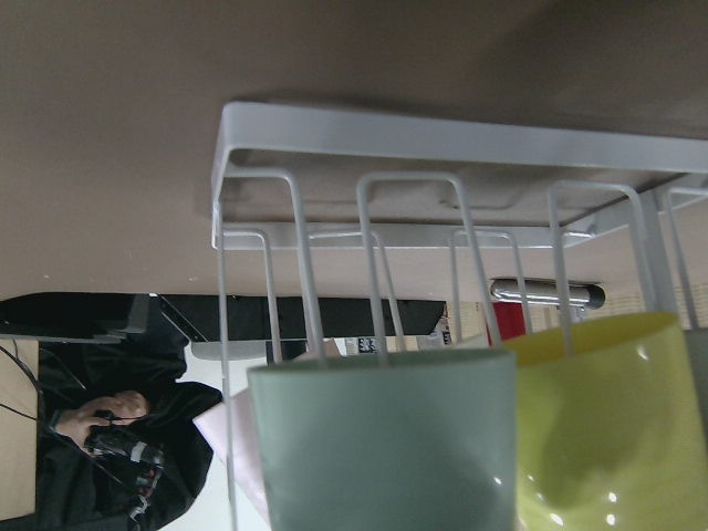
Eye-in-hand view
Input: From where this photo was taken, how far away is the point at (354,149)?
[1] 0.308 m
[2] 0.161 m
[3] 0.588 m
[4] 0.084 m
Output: [2]
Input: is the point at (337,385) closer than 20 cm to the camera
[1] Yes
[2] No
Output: [1]
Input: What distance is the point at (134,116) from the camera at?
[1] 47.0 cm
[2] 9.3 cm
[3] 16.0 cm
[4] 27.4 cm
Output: [3]
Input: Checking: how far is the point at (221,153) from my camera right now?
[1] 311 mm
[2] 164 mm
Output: [2]
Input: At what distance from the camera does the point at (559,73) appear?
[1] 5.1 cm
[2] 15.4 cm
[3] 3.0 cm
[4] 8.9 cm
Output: [2]
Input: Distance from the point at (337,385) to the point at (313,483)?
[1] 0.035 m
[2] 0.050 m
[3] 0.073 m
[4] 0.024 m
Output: [4]
